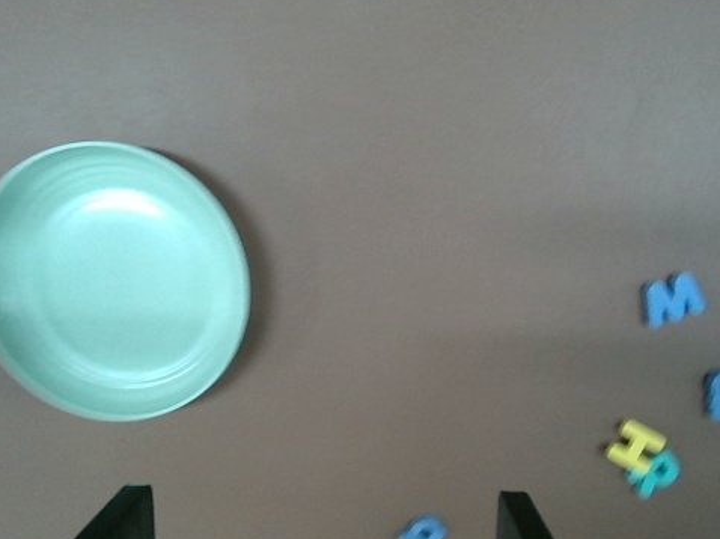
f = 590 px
<question>How far from the camera would you say pixel <292, 194> is? Say it as you would aloud.</question>
<answer>Forty-one centimetres</answer>
<question>How far from the camera would you say pixel <26, 485> is? Say it as you would aloud.</question>
<answer>Forty-seven centimetres</answer>
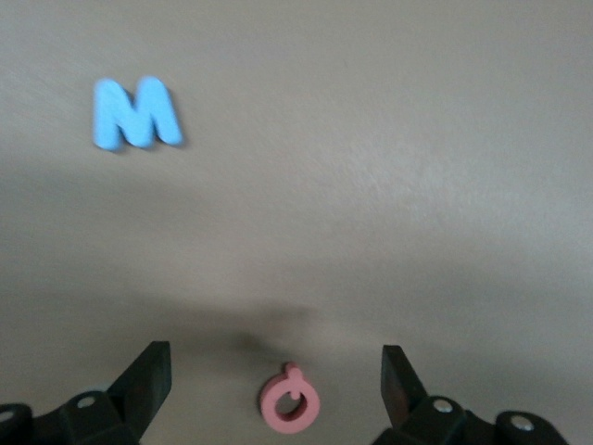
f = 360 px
<question>How far from the camera would you say pixel <88, 137> is? Say it as you would aloud.</question>
<answer>Seventeen centimetres</answer>
<question>How far from the camera would you say pixel <52, 388> is? Say it as you would aloud.</question>
<answer>Eighteen centimetres</answer>
